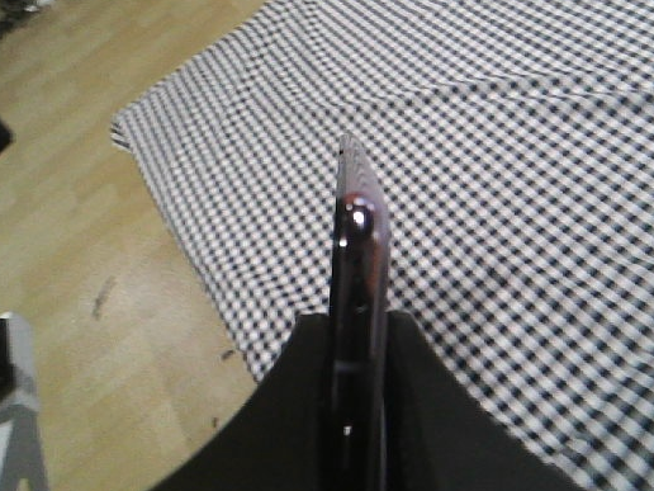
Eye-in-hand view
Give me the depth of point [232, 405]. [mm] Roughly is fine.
1400

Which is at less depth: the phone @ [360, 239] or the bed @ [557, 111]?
phone

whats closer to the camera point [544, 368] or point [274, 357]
point [544, 368]

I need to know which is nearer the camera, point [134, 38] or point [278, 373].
point [278, 373]

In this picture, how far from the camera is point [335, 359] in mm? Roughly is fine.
111

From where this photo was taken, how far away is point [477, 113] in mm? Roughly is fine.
884

